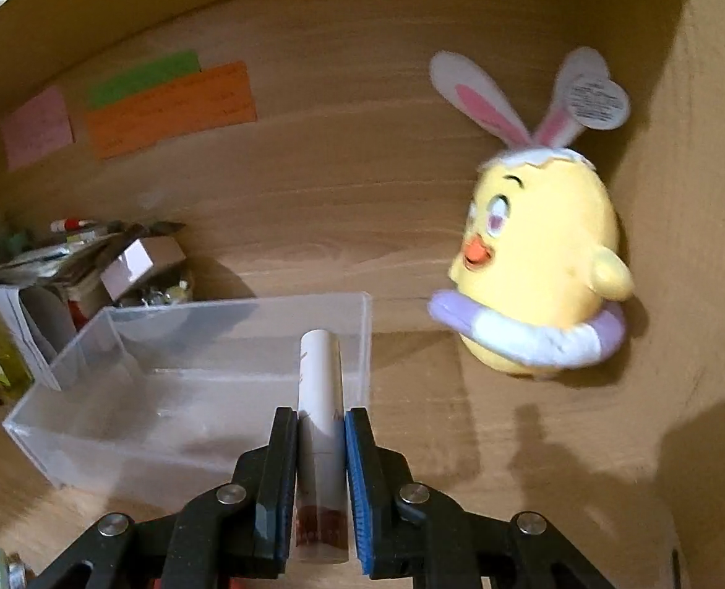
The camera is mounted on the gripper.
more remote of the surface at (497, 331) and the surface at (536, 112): The surface at (536, 112)
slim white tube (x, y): (320, 404)
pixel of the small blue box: Not in view
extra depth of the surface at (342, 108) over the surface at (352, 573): 0.16 meters
